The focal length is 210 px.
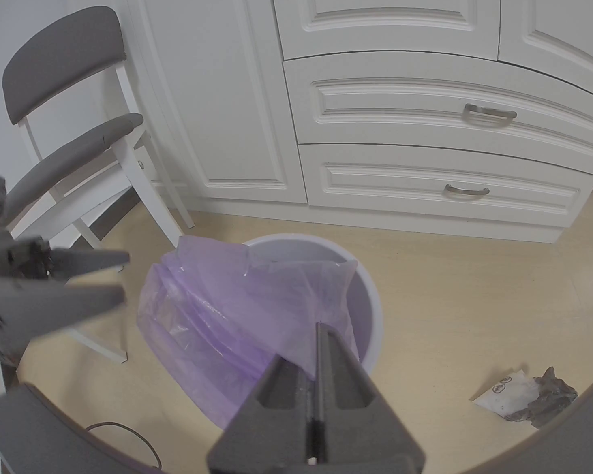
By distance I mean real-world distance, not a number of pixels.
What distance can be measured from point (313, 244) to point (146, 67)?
64.0 cm

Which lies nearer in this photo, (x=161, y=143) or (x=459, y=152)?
(x=459, y=152)

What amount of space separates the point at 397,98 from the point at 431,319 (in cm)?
44.6

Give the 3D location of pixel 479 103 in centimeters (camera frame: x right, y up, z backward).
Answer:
(32.9, 23.5, -24.9)

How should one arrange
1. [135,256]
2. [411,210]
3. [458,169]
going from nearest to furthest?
[458,169] → [411,210] → [135,256]

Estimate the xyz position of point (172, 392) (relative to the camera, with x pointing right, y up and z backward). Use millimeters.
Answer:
(-268, -338, -361)

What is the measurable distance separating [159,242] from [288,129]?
2.092ft

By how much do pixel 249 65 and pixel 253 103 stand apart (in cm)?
8.4

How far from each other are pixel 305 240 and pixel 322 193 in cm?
29.0

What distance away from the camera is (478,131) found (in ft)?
0.937

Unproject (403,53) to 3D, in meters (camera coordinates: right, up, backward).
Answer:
(0.175, 0.304, -0.246)

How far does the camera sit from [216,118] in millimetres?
463

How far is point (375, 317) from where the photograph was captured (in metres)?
0.189

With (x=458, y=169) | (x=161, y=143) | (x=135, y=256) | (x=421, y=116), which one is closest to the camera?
(x=421, y=116)

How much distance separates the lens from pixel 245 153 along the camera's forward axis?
0.518 metres

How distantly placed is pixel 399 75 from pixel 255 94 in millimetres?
294

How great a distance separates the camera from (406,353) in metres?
0.352

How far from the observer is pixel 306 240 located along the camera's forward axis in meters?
0.278

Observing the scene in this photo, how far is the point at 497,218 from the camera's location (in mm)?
400

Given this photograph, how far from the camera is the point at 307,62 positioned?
31.1 centimetres

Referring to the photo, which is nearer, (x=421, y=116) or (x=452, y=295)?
(x=421, y=116)

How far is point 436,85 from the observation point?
0.869ft

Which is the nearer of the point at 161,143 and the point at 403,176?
the point at 403,176
